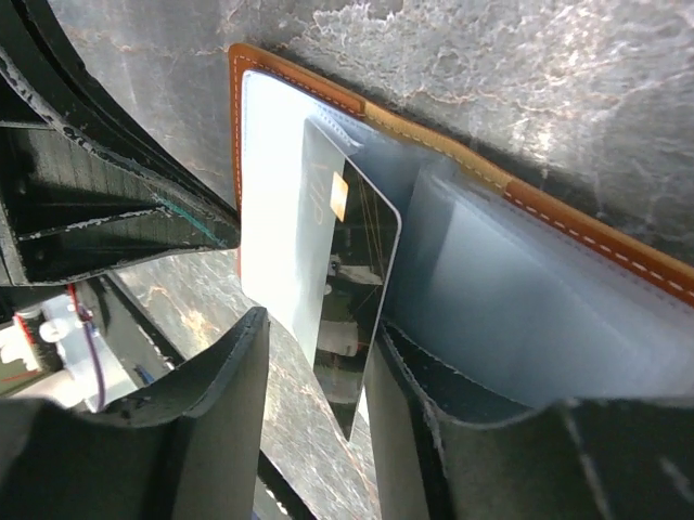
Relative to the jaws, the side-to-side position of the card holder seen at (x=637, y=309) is 2.4 in to the right.
